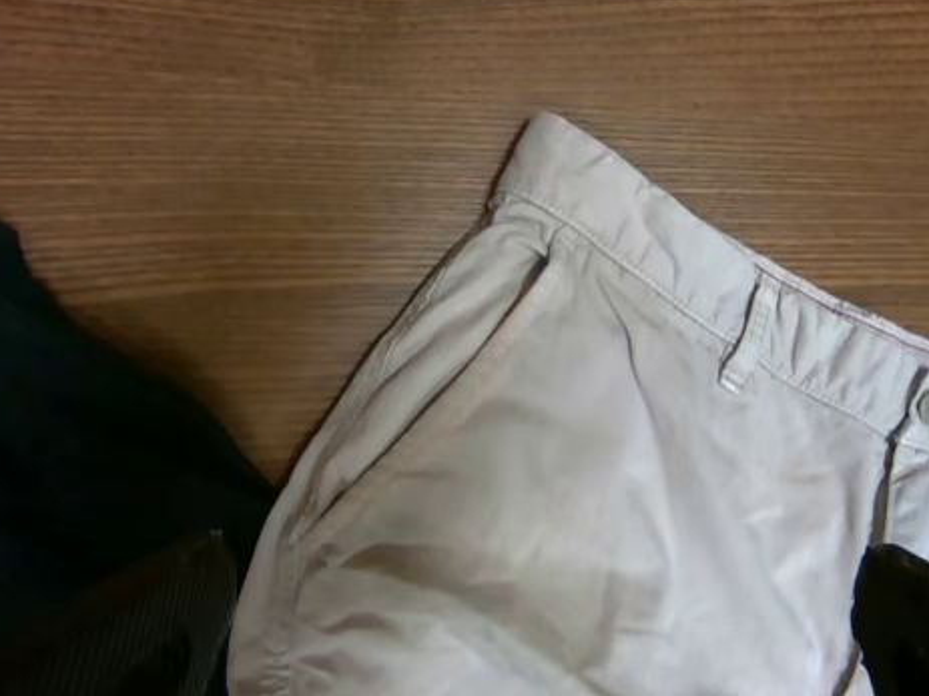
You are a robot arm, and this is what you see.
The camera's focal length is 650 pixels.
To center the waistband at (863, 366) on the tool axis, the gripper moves 6 inches right and 3 inches down.
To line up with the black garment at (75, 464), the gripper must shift left.
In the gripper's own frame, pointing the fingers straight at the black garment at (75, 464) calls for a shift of 7 inches left and 3 inches down.
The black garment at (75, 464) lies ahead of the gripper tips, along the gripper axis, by 5 inches.
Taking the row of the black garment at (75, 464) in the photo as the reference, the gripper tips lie below it.
